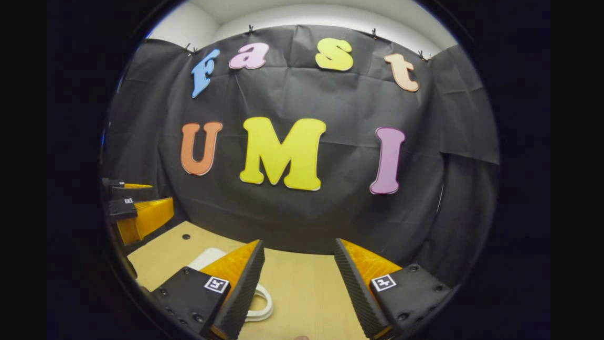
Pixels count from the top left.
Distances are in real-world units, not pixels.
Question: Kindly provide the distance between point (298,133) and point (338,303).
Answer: 31.1 inches

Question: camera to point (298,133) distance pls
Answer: 28.4 inches

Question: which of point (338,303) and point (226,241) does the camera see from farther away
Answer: point (226,241)

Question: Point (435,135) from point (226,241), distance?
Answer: 49.9 inches

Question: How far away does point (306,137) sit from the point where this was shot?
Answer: 28.4 inches

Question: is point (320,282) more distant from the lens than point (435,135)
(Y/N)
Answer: N

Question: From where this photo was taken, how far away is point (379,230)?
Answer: 28.6 inches

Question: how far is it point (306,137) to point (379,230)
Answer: 23.7 inches

